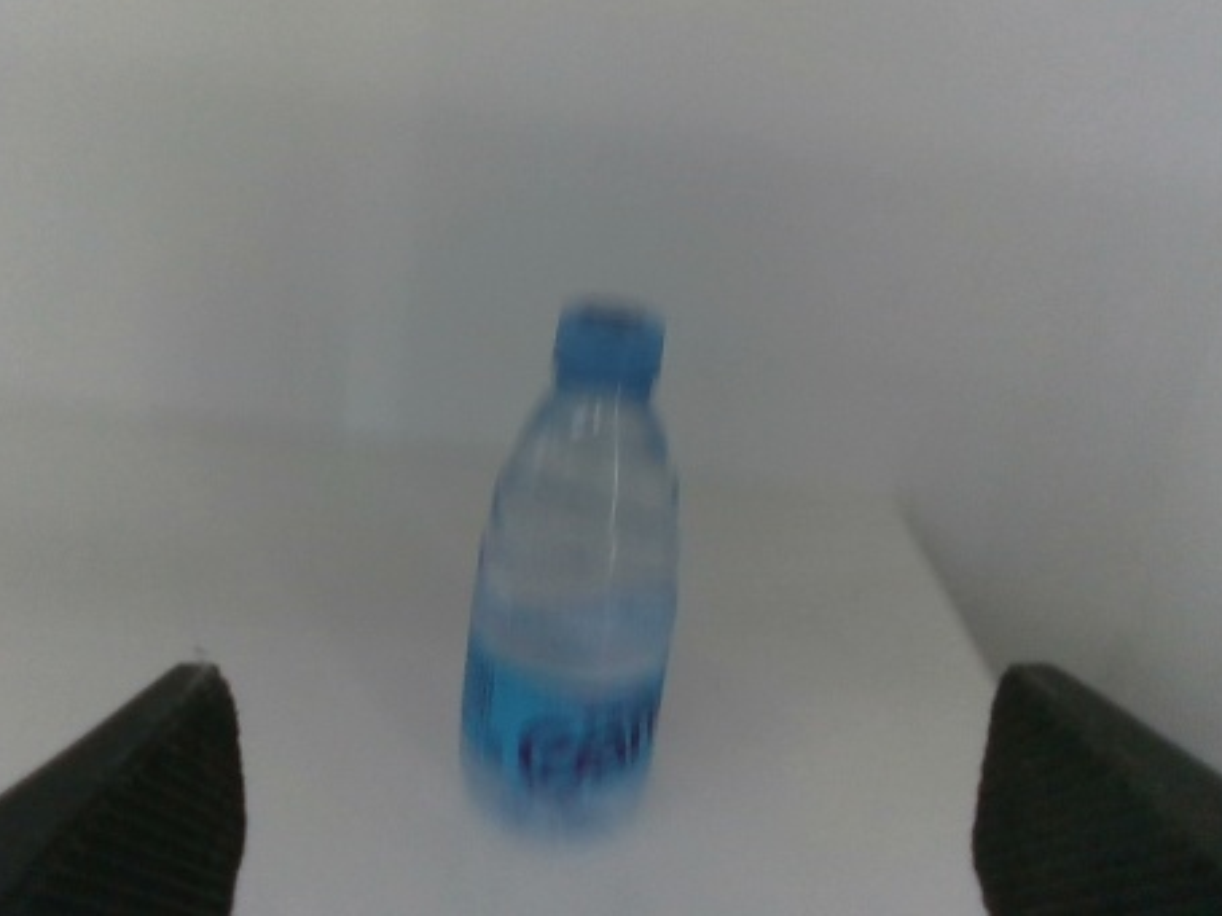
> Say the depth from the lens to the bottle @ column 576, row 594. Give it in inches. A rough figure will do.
14 inches
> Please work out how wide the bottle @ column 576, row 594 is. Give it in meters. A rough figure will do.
0.06 meters
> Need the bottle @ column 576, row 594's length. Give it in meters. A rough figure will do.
0.16 meters
